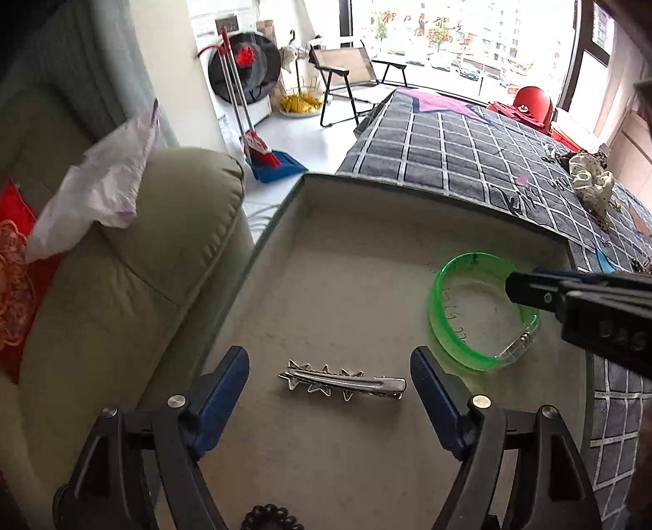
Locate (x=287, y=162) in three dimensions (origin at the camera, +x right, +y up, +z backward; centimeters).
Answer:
(-18.4, 49.3, -115.5)

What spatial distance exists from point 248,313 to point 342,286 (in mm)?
58

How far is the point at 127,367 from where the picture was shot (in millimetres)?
260

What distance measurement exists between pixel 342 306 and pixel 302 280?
3.1 cm

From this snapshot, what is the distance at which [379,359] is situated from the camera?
128 millimetres

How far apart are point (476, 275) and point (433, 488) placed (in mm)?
133

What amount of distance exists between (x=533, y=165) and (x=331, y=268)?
33.0 cm

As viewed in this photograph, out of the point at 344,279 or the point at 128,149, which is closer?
the point at 344,279

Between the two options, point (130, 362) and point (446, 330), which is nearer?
point (446, 330)

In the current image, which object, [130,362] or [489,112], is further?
[489,112]

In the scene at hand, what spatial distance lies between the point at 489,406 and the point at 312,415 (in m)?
0.085

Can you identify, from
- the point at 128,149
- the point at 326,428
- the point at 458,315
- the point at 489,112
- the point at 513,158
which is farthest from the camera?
the point at 489,112

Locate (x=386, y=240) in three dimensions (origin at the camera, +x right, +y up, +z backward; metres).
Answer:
(0.042, 0.017, -0.173)

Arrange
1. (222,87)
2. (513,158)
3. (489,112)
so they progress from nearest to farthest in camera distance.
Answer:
(513,158) → (489,112) → (222,87)

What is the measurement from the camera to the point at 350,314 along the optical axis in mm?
144

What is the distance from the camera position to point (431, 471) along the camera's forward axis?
8.9 centimetres

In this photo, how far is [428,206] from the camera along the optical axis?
0.528 feet

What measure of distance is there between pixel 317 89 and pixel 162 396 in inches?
77.36

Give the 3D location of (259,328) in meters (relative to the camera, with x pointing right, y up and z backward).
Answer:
(-0.038, -0.036, -0.140)

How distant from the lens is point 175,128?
25.43 inches

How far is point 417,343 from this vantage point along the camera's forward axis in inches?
5.16

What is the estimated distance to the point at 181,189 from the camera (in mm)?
323

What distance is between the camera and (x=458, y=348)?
11.6 centimetres
